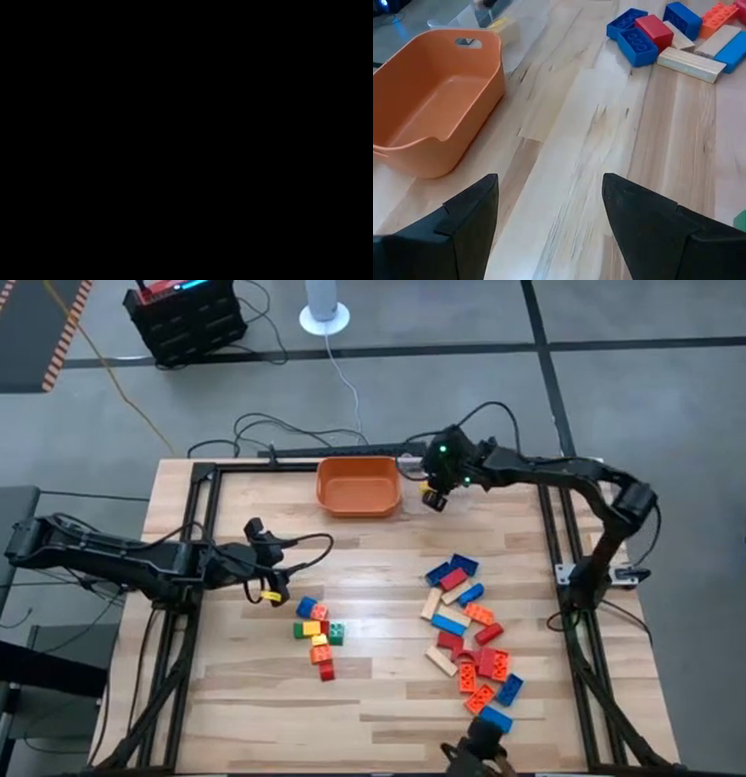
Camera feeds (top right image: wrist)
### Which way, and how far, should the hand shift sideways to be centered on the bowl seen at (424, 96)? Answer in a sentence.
Relative to the jaws, the side-to-side position of the bowl seen at (424, 96) is 6.6 in to the left.

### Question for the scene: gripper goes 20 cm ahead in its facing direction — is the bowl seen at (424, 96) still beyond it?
Yes

